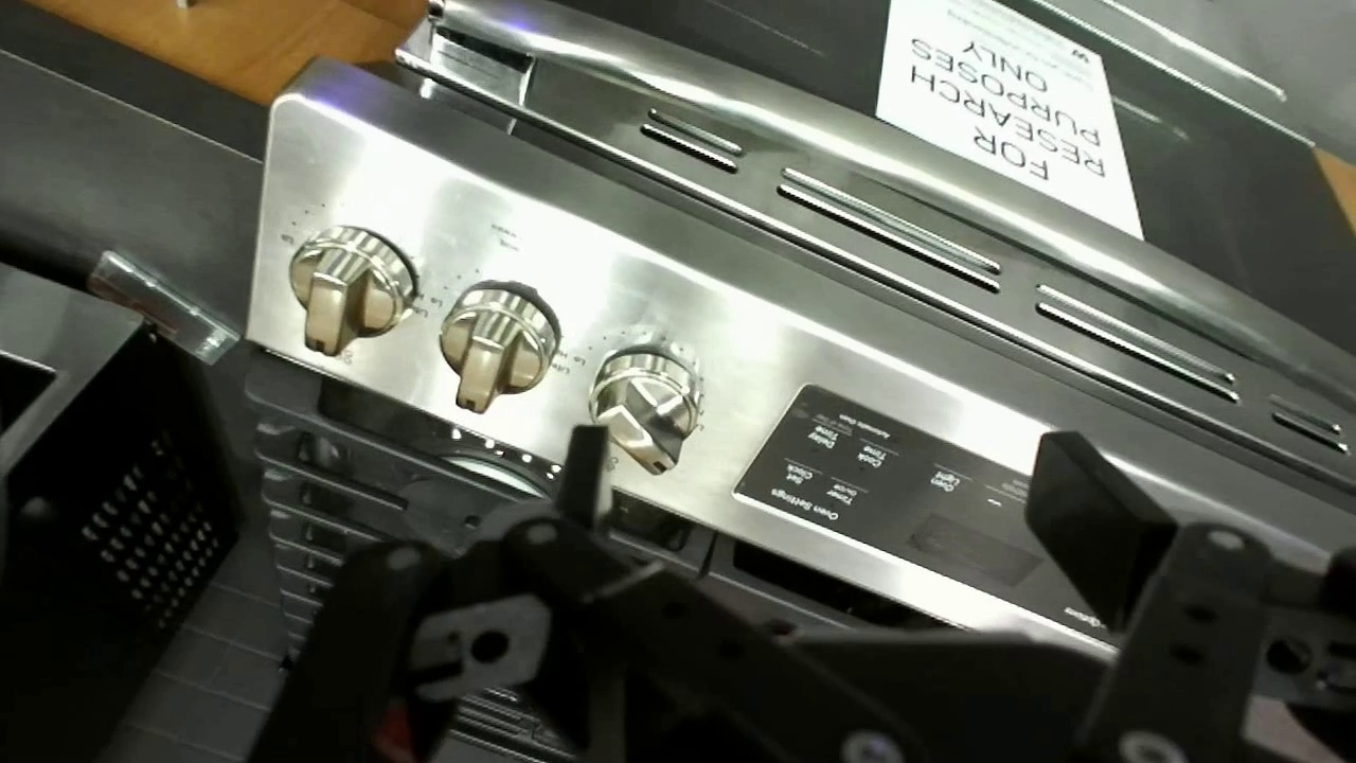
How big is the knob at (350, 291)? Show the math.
Real size ~ 5.0 cm
Endpoints: (322, 232), (372, 335)
Size in the image = sqrt((372 - 322)**2 + (335 - 232)**2) = 114 px
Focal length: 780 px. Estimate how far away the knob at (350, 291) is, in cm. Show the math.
Depth = focal length * real size / size in the image = 780 * 5.0 / 114 = 34.2 cm
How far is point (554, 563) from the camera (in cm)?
10.8
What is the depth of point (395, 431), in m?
0.410
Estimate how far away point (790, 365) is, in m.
0.348
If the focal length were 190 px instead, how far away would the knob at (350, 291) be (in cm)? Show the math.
Depth = focal length * real size / size in the image = 190 * 5.0 / 114 = 8.3 cm
